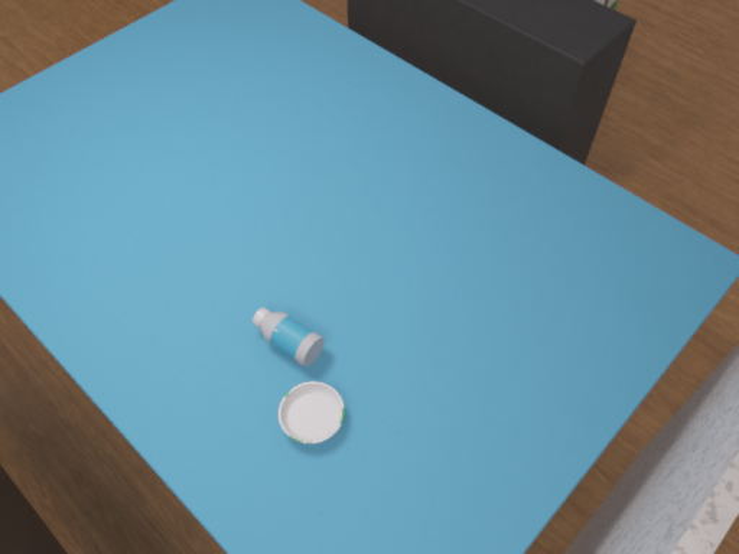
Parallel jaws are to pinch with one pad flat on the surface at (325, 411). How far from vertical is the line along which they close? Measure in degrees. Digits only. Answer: 0
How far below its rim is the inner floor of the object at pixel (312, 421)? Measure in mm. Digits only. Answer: 15
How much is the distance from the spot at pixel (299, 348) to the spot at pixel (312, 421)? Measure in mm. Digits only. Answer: 105
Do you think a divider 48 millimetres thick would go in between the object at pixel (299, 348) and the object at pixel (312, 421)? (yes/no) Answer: No
